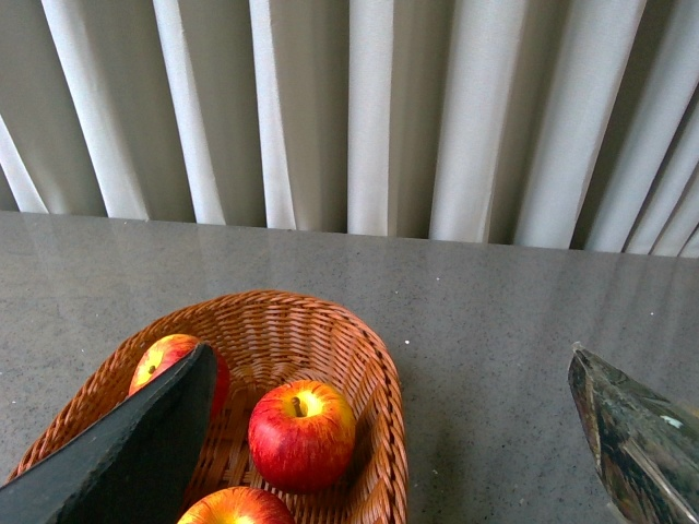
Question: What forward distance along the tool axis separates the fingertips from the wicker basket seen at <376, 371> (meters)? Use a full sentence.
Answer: The gripper's remaining advance to be level with the wicker basket seen at <376, 371> is 0.177 m.

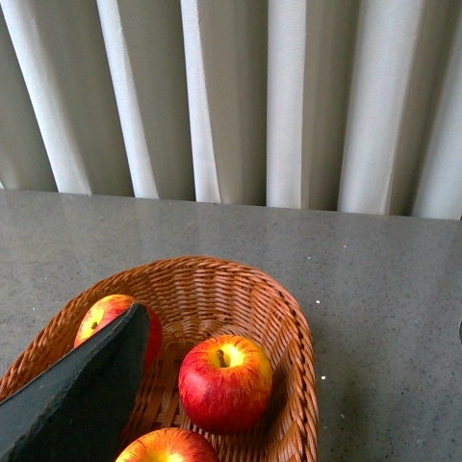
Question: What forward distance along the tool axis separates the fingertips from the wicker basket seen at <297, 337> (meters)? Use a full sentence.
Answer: The gripper's remaining advance to be level with the wicker basket seen at <297, 337> is 0.162 m.

